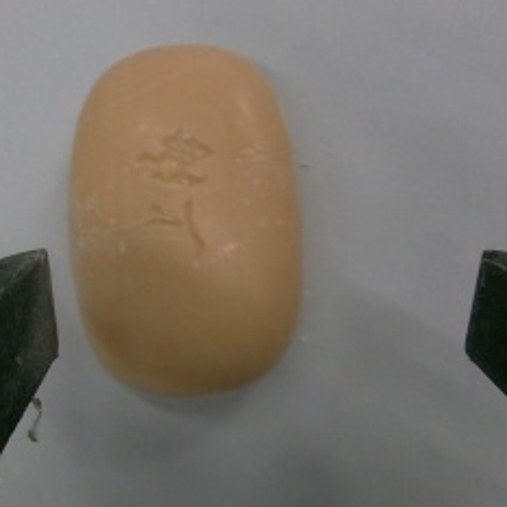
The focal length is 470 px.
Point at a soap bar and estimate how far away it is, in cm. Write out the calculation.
Pixel: (188, 218)
Edges: (184, 46), (184, 392)
Span in pixels = 392 - 46 = 346 px
Real span: about 8.4 cm
Distance from the camera = focal length * real span / span in pixels = 470 * 8.4 / 346 = 11.4 cm
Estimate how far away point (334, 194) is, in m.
0.131
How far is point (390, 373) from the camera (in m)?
0.122
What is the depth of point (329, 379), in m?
0.122
